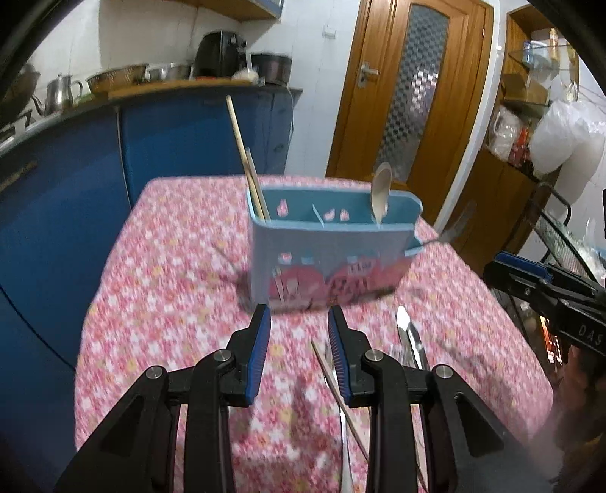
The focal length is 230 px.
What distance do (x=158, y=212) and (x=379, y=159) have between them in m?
1.415

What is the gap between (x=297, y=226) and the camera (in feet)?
0.550

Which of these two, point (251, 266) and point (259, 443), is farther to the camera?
point (251, 266)

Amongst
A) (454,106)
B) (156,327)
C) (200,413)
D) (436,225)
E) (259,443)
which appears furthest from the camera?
(436,225)

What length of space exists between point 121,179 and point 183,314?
40.8cm

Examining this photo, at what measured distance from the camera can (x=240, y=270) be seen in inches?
10.65

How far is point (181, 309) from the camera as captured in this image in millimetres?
212

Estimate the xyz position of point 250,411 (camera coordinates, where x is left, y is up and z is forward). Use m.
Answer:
(0.041, -0.125, 0.151)

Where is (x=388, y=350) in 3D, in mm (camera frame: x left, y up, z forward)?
(-87, -99, 212)

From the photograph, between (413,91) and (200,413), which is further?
(413,91)

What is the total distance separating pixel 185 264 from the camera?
25.8 centimetres

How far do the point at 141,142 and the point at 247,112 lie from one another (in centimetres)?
55.3

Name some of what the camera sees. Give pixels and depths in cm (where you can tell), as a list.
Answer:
- fork (455, 228)
- knife (411, 338): 22.4 cm
- pink floral tablecloth (171, 266): 24.9 cm
- wire rack (561, 235)
- single chopstick (337, 394)
- spoon (381, 193): 23.1 cm

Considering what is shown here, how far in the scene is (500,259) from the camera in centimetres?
12.2

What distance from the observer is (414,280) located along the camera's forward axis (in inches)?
12.52

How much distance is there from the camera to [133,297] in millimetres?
204

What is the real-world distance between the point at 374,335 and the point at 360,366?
0.548 ft

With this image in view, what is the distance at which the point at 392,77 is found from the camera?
40.52 inches
